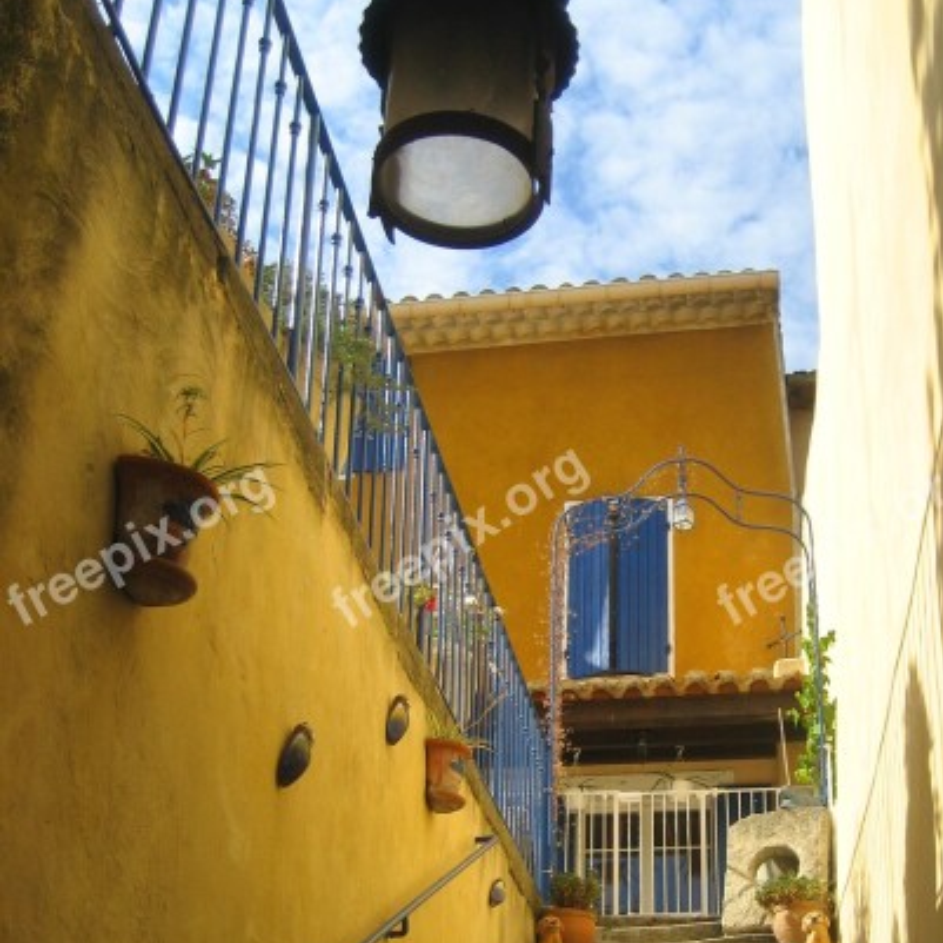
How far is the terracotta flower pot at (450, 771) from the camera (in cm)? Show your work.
Endpoints: (447, 737), (447, 815)
Actual size ≈ 36.2 cm
Size in pixels = 815 - 737 = 78 px
Focal length ≈ 1460 px
Distance = focal length * actual size / size in pixels = 1460 * 36.2 / 78 = 677.6 cm
